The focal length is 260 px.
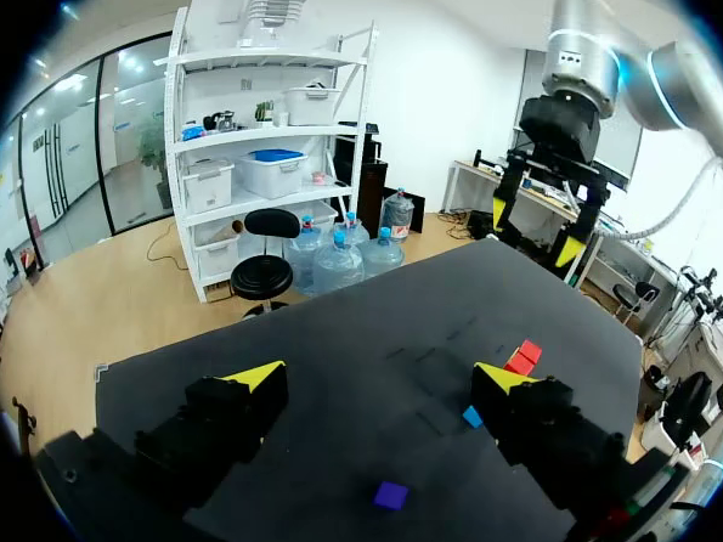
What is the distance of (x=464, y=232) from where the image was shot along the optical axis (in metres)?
2.540

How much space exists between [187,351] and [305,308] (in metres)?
0.237

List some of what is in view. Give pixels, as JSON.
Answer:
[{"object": "purple cube", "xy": [390, 495]}]

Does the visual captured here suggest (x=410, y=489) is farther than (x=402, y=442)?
No

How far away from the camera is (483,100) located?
6.871 feet

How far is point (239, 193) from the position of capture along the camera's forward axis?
1.395 m

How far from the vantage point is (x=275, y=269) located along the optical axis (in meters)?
1.206

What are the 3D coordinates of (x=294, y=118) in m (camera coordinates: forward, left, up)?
(1.202, 0.382, 0.840)

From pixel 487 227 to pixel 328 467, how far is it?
2534 mm

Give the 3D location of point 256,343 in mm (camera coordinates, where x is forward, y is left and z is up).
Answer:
(387, 174, -118)

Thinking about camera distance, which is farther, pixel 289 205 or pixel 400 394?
pixel 289 205

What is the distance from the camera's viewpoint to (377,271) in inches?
54.67

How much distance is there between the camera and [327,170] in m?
1.883

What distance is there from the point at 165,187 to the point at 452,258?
308.4 cm

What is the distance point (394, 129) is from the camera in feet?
6.479

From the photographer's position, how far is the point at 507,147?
2.594 metres

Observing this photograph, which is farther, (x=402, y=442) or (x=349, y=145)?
(x=349, y=145)

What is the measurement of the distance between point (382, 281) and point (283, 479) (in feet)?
1.423
